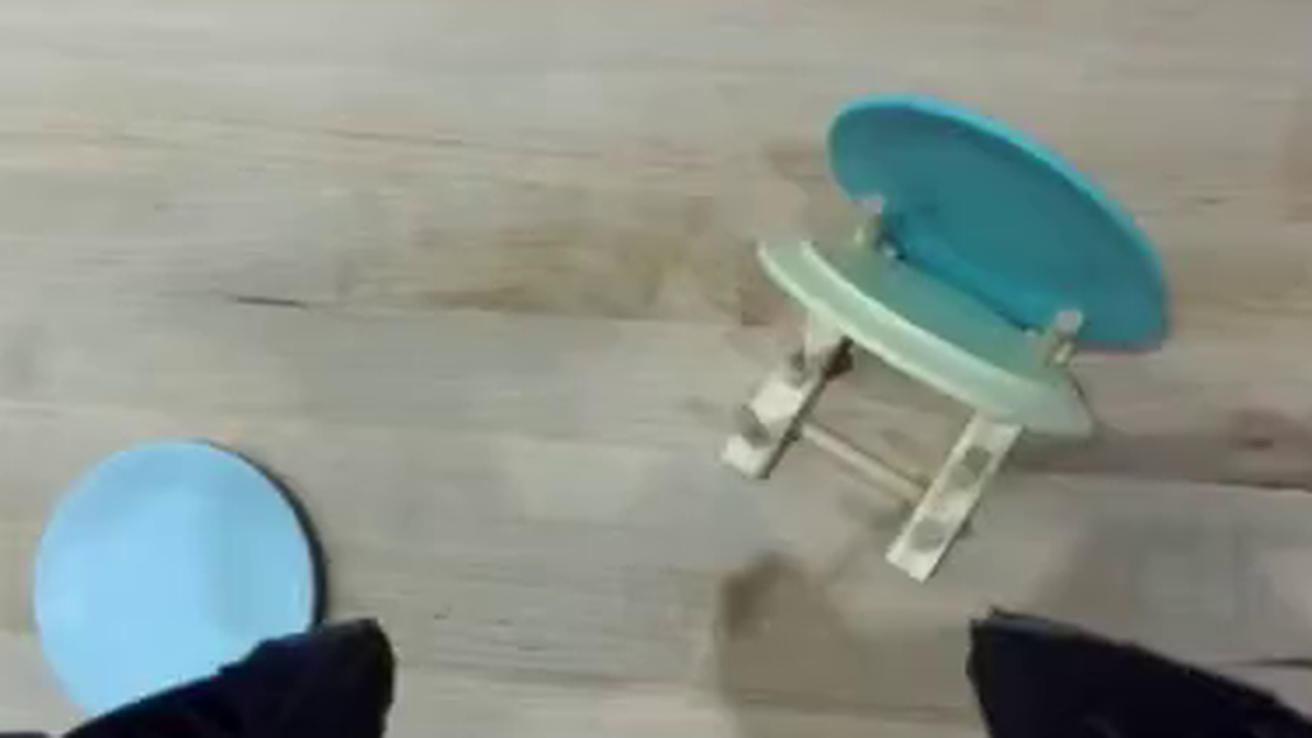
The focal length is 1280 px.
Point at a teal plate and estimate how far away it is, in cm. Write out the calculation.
Position in the image: (1002, 225)
Endpoints: (835, 129), (1166, 310)
Size in the image = sqrt((1166 - 835)**2 + (310 - 129)**2) = 377 px
True size ~ 10.9 cm
Distance = focal length * true size / size in the image = 1280 * 10.9 / 377 = 37.0 cm
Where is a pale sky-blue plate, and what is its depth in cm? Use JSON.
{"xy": [180, 571], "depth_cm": 49.2}
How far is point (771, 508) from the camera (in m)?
0.461
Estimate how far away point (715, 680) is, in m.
0.464
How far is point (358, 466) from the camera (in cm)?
48.6
